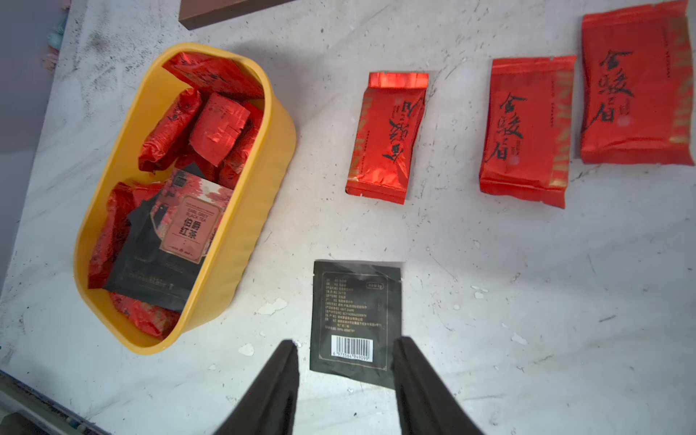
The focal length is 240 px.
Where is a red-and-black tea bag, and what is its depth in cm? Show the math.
Location: (527, 133)
Opposite edges: (521, 198), (537, 58)
Apparent size = √((537 − 521)² + (198 − 58)²) = 141 px
Real size ≈ 10.3 cm
Distance from the camera = focal length × real size ÷ apparent size = 240 × 10.3 ÷ 141 = 17.5 cm
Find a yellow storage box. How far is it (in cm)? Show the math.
Location: (245, 215)
Opposite edges: (122, 342), (243, 57)
Apparent size = √((243 − 122)² + (342 − 57)²) = 310 px
Real size ≈ 24.1 cm
Distance from the camera = focal length × real size ÷ apparent size = 240 × 24.1 ÷ 310 = 18.7 cm
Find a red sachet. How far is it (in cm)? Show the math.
Location: (392, 111)
Opposite edges: (358, 128), (415, 139)
Apparent size = √((415 − 358)² + (139 − 128)²) = 58 px
Real size ≈ 5.1 cm
Distance from the camera = focal length × real size ÷ apparent size = 240 × 5.1 ÷ 58 = 21.1 cm
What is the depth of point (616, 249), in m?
0.16
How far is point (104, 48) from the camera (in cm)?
39.1
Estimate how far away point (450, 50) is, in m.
0.22
